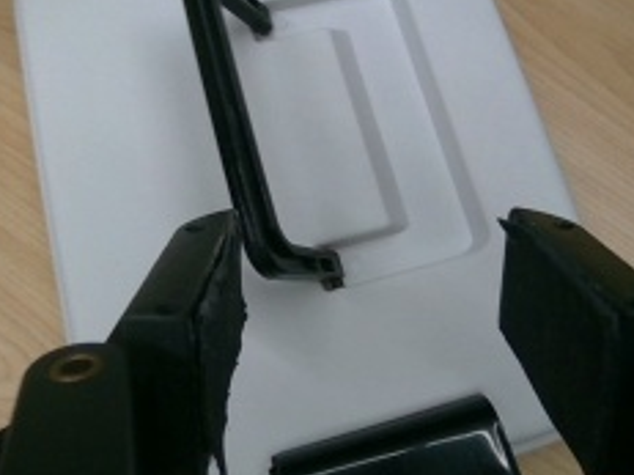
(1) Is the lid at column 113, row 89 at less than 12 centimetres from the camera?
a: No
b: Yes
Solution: a
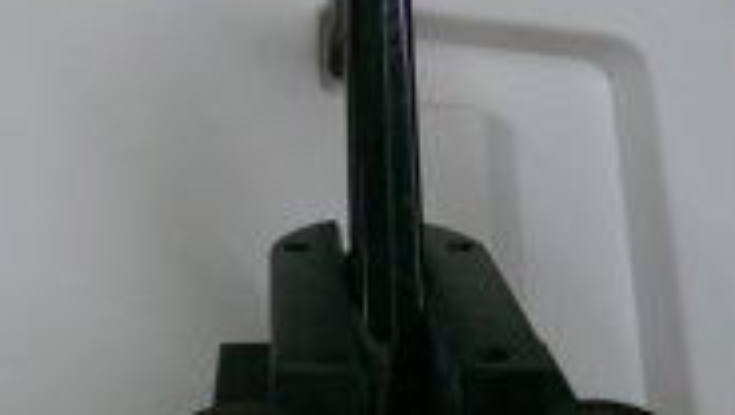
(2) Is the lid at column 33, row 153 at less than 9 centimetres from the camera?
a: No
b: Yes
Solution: a
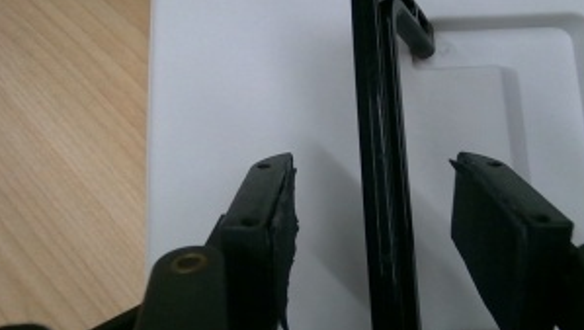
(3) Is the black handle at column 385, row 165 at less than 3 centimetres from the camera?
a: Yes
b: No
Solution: b
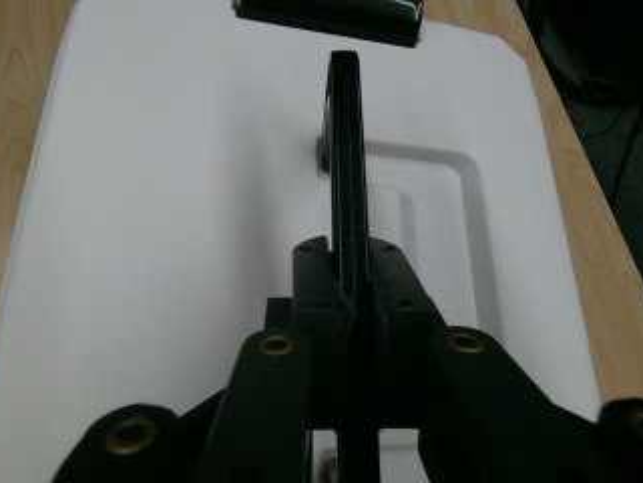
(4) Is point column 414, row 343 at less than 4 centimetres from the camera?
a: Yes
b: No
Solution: b
